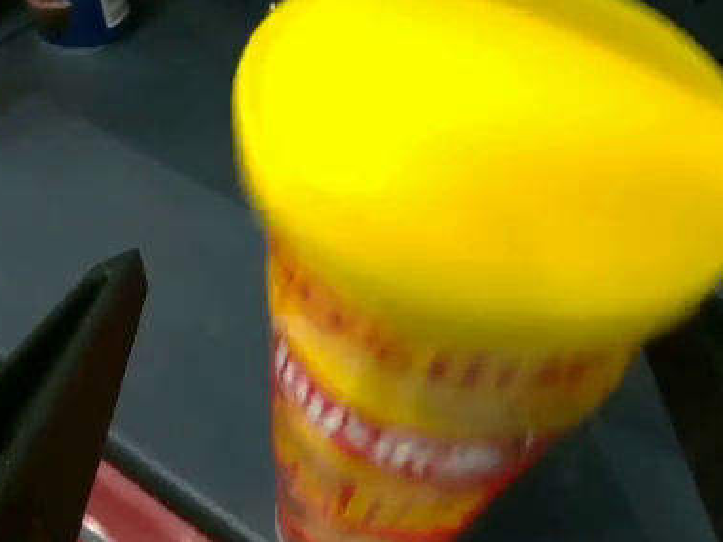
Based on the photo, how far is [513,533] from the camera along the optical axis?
252mm

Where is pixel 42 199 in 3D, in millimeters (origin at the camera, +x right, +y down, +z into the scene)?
(-172, -38, 330)

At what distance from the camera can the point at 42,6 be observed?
0.378 metres

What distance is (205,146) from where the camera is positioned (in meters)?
0.367

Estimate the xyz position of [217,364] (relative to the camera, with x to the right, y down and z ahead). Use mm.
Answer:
(-66, 44, 281)

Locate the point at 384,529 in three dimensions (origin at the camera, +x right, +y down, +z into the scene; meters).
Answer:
(0.005, 0.058, 0.137)

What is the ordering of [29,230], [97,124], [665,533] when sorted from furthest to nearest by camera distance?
[97,124] → [29,230] → [665,533]

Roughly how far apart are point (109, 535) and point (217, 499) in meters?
0.058

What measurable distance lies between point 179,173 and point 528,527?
10.05 inches

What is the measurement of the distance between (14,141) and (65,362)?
32.1 cm

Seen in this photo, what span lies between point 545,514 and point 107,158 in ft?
0.965

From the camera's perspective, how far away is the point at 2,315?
0.935ft

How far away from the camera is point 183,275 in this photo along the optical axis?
309 mm

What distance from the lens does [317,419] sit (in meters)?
0.103

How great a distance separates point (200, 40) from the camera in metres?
0.431

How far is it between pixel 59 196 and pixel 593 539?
31.0 cm

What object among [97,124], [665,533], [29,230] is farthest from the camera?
[97,124]

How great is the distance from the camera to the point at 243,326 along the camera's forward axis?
0.295 meters

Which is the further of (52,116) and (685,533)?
(52,116)

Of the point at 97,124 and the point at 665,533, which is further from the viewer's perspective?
the point at 97,124

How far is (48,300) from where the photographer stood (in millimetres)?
293

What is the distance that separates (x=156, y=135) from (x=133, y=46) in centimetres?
9.3
